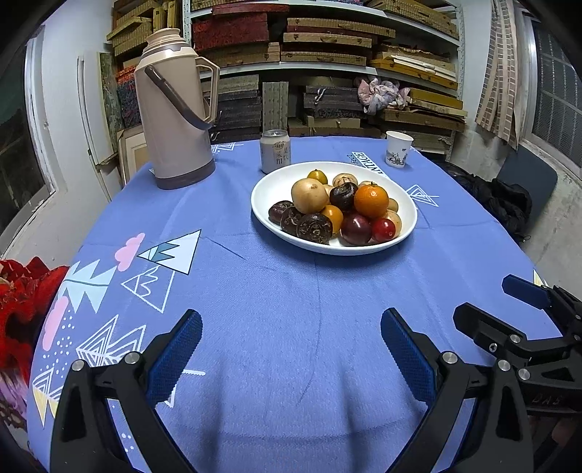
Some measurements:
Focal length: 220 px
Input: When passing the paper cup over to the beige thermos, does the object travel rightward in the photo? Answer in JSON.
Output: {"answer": "no"}
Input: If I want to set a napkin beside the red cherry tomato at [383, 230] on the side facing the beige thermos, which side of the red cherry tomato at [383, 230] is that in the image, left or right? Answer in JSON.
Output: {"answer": "left"}
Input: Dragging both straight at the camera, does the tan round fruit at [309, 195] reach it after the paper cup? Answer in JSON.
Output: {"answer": "no"}
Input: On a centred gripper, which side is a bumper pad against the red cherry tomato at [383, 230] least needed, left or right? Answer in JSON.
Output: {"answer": "left"}
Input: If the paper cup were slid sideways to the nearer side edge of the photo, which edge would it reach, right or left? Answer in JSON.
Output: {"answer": "right"}
